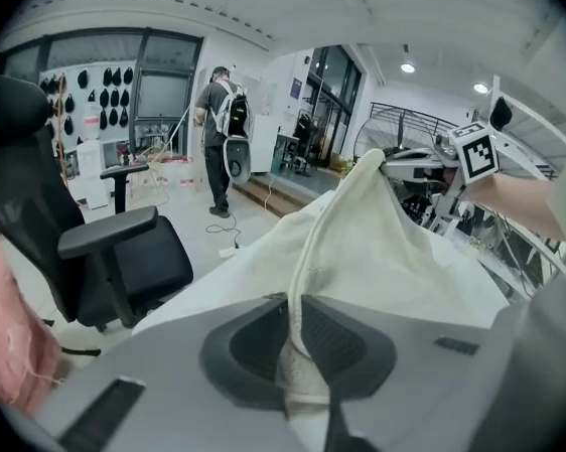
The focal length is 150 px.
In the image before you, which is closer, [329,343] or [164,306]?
[329,343]

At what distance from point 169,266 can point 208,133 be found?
132.3cm

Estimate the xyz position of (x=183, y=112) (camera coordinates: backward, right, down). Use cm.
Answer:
(-193.2, -168.3, -187.9)

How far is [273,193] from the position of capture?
7.641 feet

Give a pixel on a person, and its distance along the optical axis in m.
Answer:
(217, 135), 1.267 m

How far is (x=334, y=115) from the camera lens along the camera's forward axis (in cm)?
445.5

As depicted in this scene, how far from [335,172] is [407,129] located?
3.955 m

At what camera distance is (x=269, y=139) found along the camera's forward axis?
8.430 feet

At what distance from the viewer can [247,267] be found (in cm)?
18.0

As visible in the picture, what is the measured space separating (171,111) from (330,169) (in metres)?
4.969

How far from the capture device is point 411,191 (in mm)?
239

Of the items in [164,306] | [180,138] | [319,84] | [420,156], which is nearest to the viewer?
[164,306]

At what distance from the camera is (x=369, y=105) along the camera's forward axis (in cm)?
494.9

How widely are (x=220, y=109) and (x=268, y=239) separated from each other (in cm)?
154.2

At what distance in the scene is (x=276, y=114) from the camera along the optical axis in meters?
2.761

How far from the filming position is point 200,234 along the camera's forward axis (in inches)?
55.71

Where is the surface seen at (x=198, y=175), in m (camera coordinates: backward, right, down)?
(-2.105, -1.286, -0.758)

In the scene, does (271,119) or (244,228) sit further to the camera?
(271,119)
